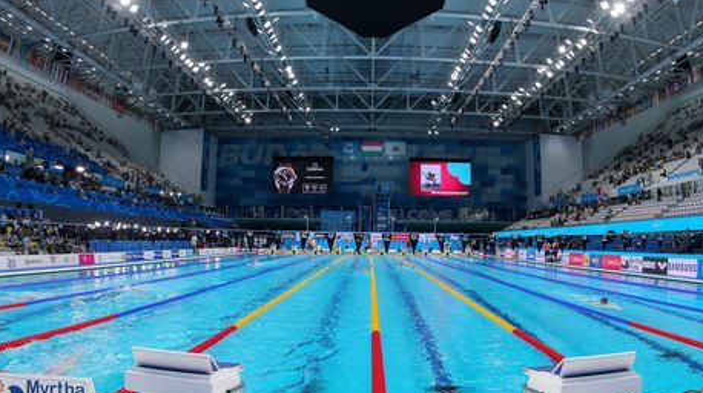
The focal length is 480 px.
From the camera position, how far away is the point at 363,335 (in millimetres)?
6293

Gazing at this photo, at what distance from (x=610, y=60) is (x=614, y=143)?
32.9ft

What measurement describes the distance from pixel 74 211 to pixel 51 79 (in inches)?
417

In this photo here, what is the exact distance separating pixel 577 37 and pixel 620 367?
78.0 feet

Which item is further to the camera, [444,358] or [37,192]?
[37,192]

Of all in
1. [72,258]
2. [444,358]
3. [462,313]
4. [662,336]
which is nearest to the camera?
[444,358]

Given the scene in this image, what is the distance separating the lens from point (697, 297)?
10355 millimetres

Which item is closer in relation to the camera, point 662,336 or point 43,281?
point 662,336

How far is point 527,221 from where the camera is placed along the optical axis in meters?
38.1

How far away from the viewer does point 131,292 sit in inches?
402

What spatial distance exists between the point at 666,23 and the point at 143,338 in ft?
88.9

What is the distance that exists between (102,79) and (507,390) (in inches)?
1296

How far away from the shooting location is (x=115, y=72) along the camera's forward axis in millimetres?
26211

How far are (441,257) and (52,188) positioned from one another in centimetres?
2190

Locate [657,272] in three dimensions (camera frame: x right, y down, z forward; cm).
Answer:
(1040, 258, 1594)

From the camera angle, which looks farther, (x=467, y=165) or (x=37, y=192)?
(x=467, y=165)

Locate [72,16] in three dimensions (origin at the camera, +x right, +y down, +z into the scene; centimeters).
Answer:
(-1320, -857, 2308)

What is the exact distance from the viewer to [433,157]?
39.9 meters

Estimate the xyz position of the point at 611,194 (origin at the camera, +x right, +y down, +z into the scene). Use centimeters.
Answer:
(1699, -15, 3070)

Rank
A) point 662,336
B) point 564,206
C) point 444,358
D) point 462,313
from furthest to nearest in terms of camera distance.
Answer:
point 564,206, point 462,313, point 662,336, point 444,358

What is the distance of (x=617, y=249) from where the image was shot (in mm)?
21960

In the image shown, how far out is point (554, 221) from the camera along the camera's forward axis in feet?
107

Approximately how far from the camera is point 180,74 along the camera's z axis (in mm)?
30654
